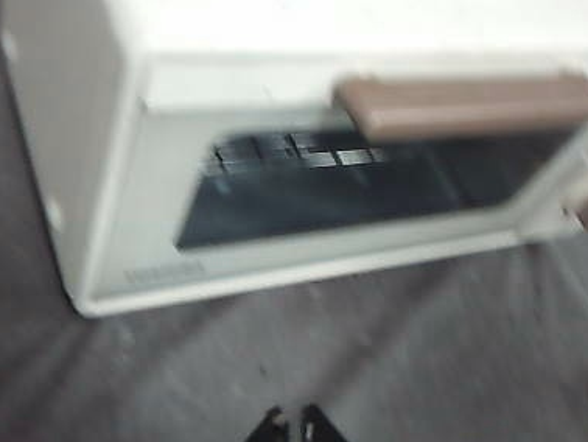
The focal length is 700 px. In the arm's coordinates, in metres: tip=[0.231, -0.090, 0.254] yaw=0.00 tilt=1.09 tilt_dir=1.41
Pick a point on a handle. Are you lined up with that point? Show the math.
Handle: pixel (406, 109)
Where the gripper would land, going straight down: below the image
Error right in the image ≈ 0.053 m
Error up in the image ≈ 0.148 m
Image right, in the arm's axes = (cos(yaw), sin(yaw)) = (cos(0.00), sin(0.00)) = (1.000, 0.000)
Image up, in the arm's axes = (-sin(yaw), cos(yaw)) = (0.000, 1.000)
Move = error right × image right + error up × image up = 0.053 × (1.000, 0.000) + 0.148 × (0.000, 1.000) = (0.053, 0.148) m
Goal = tip + move = (0.231, -0.090) + (0.053, 0.148) = (0.284, 0.058) m
Length of the move = √(0.053² + 0.148²) = 0.157 m
Lined up (within 0.02 m)? 0.157 ≥ 0.02, so no
